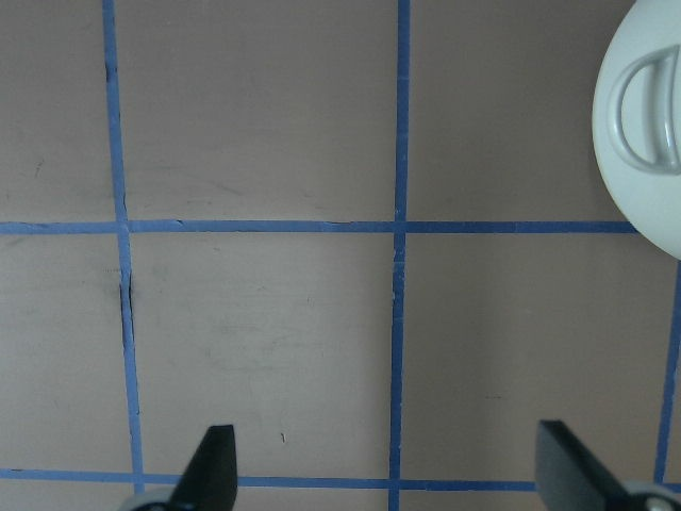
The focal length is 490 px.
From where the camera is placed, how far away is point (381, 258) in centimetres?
42.2

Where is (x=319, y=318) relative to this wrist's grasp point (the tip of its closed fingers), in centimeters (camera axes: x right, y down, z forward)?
(-3.4, -0.2, 27.2)

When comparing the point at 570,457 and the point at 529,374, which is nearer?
the point at 570,457

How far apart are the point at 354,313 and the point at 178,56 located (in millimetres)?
260

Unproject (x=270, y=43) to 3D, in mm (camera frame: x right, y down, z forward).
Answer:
(-60, -171, 398)

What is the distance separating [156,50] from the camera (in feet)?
1.320

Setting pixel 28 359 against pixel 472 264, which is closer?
pixel 472 264

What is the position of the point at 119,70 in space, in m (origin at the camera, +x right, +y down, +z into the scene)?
(-0.186, -0.152, 0.406)

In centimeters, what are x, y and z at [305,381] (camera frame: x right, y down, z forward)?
(-3.5, 11.4, 44.2)

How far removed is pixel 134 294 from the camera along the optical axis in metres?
0.435

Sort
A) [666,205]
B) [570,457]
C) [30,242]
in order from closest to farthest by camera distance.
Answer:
[570,457]
[666,205]
[30,242]

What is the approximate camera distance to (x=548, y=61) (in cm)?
39.3

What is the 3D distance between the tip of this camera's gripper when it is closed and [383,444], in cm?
31.1

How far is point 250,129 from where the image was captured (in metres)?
0.409

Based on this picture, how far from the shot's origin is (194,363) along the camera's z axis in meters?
0.443

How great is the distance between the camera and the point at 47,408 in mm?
455

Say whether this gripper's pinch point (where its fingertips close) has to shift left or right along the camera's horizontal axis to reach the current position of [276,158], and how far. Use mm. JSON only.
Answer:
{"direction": "left", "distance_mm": 70}

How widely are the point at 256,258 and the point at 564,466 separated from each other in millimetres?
332

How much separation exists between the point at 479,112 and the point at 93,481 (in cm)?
48.5

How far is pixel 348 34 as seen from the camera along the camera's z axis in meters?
0.395

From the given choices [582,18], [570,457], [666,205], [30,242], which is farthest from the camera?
[30,242]

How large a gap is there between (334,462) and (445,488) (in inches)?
4.12

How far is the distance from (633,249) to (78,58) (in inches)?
19.29

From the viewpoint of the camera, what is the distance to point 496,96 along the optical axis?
0.399 m

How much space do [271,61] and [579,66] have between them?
0.247 m

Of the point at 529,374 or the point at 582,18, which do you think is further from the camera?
the point at 529,374

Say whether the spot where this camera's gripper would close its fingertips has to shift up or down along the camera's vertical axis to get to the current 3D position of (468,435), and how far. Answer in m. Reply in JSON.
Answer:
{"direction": "down", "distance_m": 0.105}
